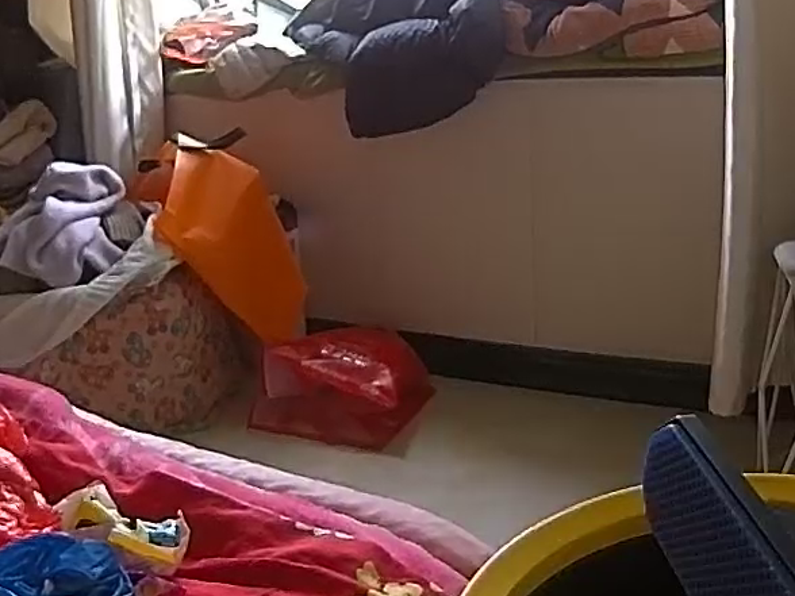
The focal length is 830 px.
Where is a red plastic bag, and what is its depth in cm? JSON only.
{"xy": [354, 383], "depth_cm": 157.0}
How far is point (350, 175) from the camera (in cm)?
180.4
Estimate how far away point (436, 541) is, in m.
0.438
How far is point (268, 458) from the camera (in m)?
1.514
